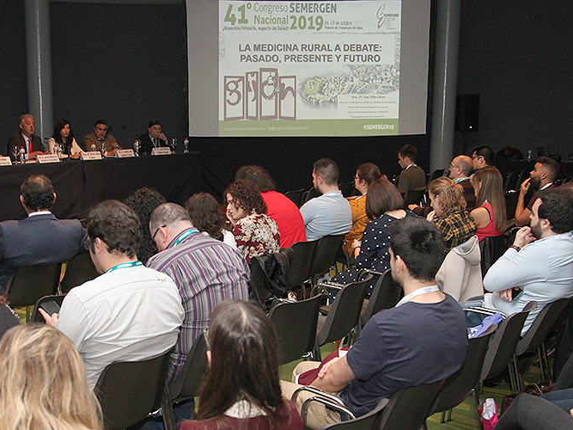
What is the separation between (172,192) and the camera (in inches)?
367

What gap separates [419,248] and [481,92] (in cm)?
1043

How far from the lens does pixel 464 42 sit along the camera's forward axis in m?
12.2

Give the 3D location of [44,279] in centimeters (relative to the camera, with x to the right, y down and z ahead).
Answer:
(-155, 41, 417)

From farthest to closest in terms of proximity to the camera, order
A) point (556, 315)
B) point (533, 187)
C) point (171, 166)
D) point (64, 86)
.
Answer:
point (64, 86)
point (171, 166)
point (533, 187)
point (556, 315)

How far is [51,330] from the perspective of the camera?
1580 mm

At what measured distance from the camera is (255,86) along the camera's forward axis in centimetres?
999

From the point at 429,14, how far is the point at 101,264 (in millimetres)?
8998

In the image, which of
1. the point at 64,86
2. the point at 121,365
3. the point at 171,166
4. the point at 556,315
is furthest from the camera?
the point at 64,86

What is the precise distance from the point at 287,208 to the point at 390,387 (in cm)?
256

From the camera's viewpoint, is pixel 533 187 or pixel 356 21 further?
pixel 356 21

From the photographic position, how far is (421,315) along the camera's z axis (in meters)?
2.38

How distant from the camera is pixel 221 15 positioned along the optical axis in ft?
32.3

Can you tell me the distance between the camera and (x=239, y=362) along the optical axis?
5.51 feet

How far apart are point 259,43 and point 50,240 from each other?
6443mm

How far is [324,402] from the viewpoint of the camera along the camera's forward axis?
7.94 ft

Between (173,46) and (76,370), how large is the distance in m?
10.7

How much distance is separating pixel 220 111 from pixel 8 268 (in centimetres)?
642

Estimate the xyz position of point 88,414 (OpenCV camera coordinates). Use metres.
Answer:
(-0.48, 0.49, 1.59)

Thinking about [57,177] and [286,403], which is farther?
[57,177]

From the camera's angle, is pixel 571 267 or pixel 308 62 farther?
pixel 308 62

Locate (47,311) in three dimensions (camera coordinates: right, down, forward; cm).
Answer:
(-105, 42, 285)

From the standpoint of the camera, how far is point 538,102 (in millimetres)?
11873
